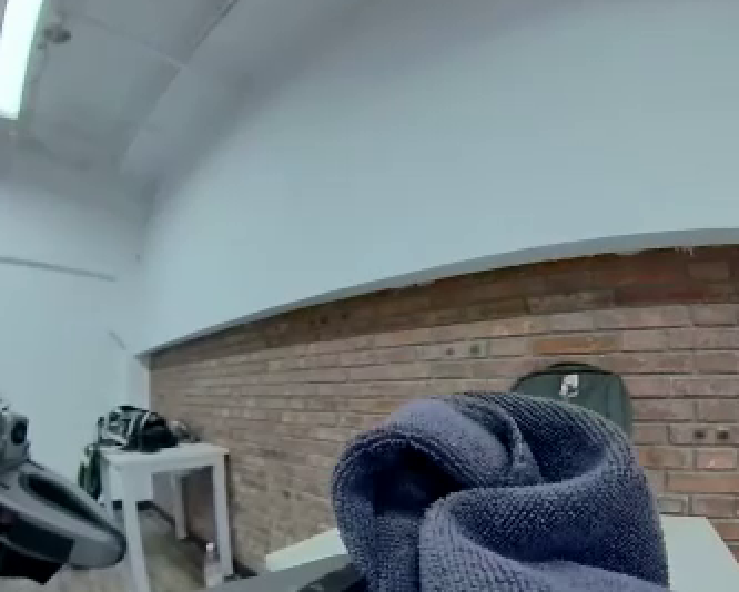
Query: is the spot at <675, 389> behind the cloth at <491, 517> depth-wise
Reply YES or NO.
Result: YES
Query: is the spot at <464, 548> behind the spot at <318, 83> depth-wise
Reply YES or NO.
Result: NO
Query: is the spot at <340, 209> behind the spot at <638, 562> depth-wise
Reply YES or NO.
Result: YES
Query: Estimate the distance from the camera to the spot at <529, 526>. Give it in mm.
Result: 61
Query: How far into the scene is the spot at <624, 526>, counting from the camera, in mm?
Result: 59
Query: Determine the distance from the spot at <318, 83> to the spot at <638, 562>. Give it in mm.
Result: 2035
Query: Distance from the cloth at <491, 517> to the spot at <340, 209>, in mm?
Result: 1303
